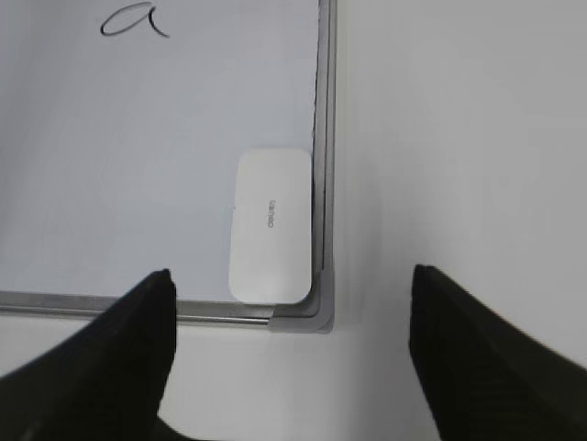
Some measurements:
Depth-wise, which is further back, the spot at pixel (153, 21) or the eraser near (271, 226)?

The spot at pixel (153, 21).

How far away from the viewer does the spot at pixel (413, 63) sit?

About 436 millimeters.

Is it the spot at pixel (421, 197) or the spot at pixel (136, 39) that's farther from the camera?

The spot at pixel (136, 39).

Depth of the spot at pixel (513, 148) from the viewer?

About 386 millimeters.

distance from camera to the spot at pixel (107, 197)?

About 393 millimeters.

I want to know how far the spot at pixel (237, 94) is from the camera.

About 428 millimeters.

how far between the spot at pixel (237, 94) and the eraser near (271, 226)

About 157 millimeters.

